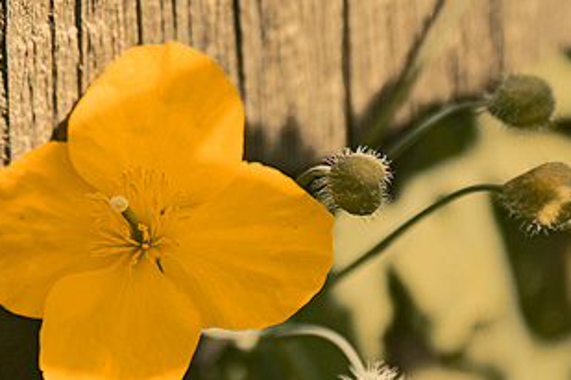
Question: What's the minimum gripper opening that fits around the yellow petal at (157, 120)?
Answer: about 22 mm

Question: Is the yellow flower at (143, 235) small enough across to fit a 97 mm opening? (yes/no)
Answer: yes

